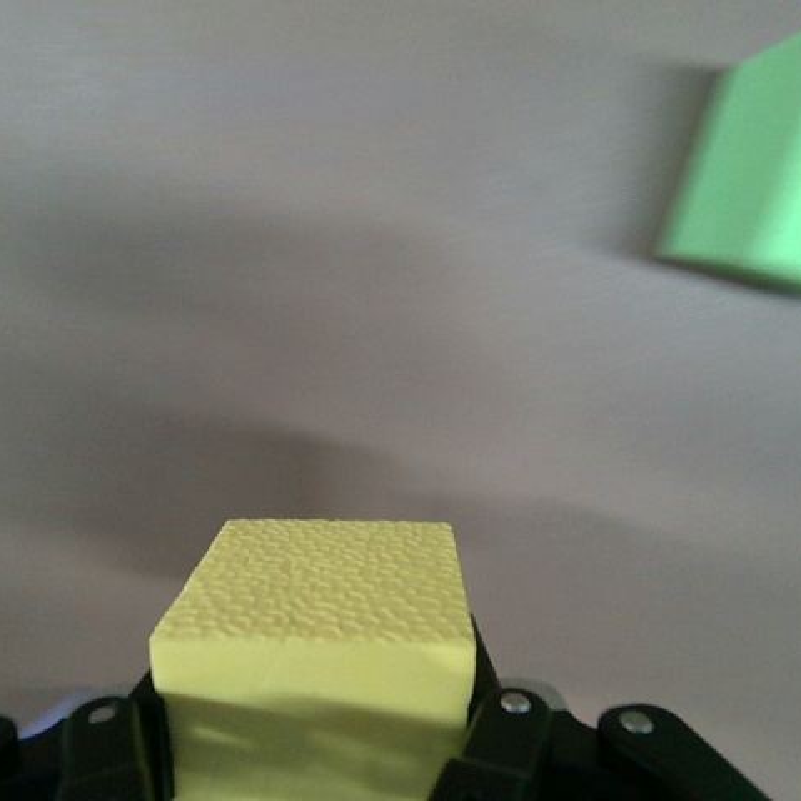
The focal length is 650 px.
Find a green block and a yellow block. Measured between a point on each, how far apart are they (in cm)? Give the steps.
Green block: at (790, 199), depth ≈ 15.8 cm
Yellow block: at (314, 649), depth ≈ 11.7 cm
Offset across the image ≈ 14.8 cm
Depth offset = 15.8 − 11.7 = 4.1 cm
Distance = √(offset across the image² + depth offset²) = √(14.8² + 4.1²) = 15.4 cm
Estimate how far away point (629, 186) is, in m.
0.214
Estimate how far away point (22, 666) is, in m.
0.288
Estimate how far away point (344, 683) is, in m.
0.118
